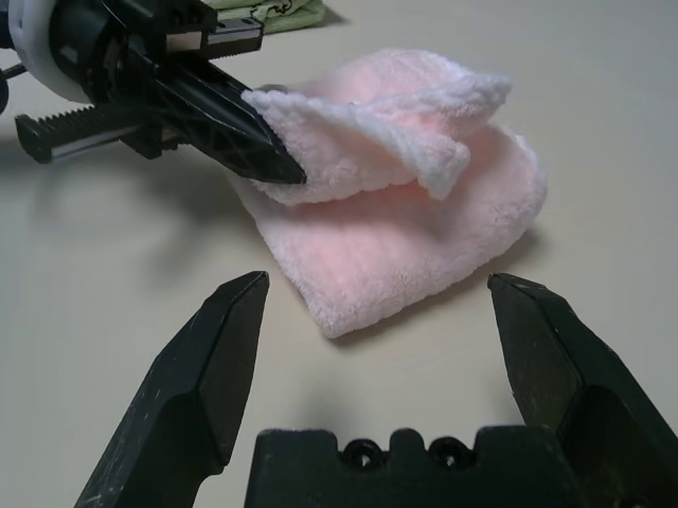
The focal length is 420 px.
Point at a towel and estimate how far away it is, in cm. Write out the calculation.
Pixel: (439, 217)
Edges: (258, 228), (508, 130)
Size in the image = √((508 − 258)² + (228 − 130)²) = 269 px
Actual size ≈ 12.8 cm
Distance from the camera = focal length × actual size / size in the image = 420 × 12.8 / 269 = 20.0 cm
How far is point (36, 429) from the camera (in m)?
0.149
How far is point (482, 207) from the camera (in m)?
0.192
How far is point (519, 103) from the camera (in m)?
0.342
